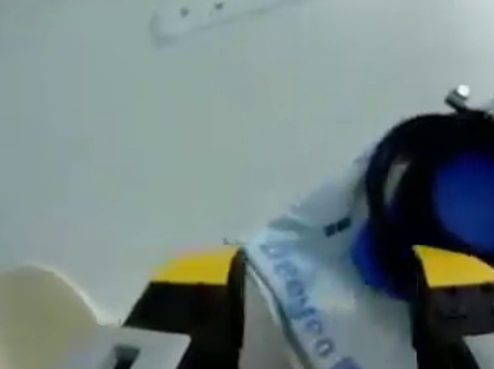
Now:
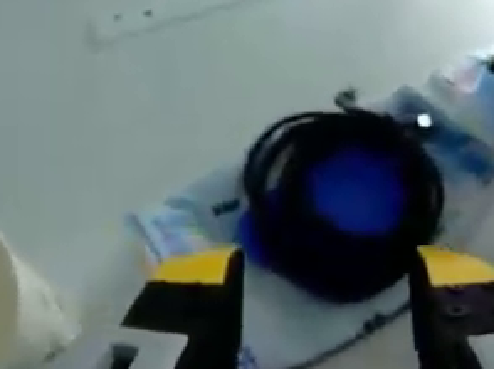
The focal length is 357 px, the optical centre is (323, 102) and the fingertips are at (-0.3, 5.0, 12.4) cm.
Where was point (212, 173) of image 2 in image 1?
[320, 189]
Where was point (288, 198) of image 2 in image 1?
[404, 211]
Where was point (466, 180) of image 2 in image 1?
out of view
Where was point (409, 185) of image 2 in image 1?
out of view
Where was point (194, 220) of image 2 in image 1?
[304, 243]
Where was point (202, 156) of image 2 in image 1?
[298, 167]
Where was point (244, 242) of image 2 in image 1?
[357, 262]
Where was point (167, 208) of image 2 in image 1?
[273, 231]
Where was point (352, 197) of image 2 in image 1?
[474, 207]
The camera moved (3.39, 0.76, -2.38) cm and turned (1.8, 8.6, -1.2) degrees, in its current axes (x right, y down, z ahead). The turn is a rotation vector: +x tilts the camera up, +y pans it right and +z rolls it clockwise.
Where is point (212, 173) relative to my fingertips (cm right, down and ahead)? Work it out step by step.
Match in image 1: (320, 189)
Lens distortion: too large to triangulate
Depth by eye ~ 19.8 cm
Right of the camera ~ -6.5 cm
Down from the camera ~ 4.2 cm
From the fingertips = (right, down, depth) - fingertips = (-6.5, 4.2, 19.8) - (-0.3, 5.0, 12.4) = (-6.2, -0.8, 7.4) cm
Between the fingers? no
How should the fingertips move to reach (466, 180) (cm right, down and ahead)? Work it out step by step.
Match in image 1: out of view, so can't triangulate
Depth by eye ~ 21.3 cm
Right of the camera ~ 9.2 cm
Down from the camera ~ 5.0 cm
From the fingertips = (right, down, depth) - fingertips = (9.2, 5.0, 21.3) - (-0.3, 5.0, 12.4) = (9.5, 0.0, 8.9) cm
Between the fingers? no
